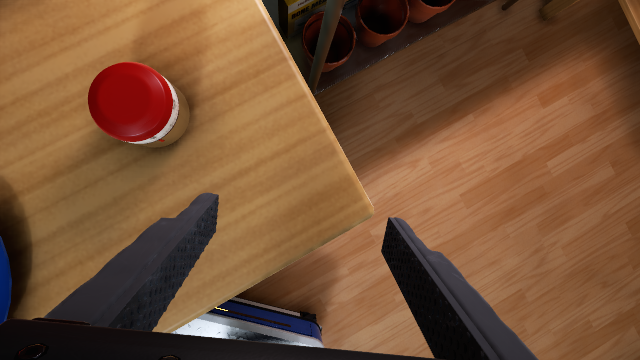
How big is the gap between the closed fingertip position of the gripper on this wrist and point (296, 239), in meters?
0.124

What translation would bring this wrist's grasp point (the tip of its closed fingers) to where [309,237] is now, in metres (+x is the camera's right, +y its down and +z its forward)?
(0.000, 0.029, 0.121)

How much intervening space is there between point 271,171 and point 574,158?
4.882ft

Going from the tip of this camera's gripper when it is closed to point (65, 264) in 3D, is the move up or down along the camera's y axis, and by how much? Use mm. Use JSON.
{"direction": "down", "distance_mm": 50}

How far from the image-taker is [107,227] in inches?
12.15

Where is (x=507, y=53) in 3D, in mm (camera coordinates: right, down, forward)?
(738, -498, 1322)

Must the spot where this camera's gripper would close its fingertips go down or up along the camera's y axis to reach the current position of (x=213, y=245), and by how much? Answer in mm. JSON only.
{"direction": "down", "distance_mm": 35}

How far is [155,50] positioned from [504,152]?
4.393ft

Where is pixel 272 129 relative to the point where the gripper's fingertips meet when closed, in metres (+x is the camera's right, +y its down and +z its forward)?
(-0.035, -0.076, 0.117)

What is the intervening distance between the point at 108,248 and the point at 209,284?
3.83 inches

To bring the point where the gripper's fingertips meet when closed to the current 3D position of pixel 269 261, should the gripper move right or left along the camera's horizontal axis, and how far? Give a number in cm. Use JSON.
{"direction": "left", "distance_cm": 3.8}

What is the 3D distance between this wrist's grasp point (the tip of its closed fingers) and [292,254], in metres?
0.129

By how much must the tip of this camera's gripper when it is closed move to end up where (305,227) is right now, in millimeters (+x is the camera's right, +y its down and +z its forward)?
(-4, 19, 121)

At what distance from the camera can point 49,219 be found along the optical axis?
303 millimetres

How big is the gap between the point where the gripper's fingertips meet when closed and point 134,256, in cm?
10.4

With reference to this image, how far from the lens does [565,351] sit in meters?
1.351

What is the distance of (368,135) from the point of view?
1.266 metres

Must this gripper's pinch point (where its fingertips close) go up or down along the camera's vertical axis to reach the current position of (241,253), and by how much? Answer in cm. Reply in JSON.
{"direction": "down", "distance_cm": 4.3}

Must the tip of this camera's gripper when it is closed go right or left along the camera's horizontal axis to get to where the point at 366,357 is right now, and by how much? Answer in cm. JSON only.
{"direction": "right", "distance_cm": 2.1}

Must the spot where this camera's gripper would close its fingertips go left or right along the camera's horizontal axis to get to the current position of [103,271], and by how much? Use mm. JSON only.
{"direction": "left", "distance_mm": 58}
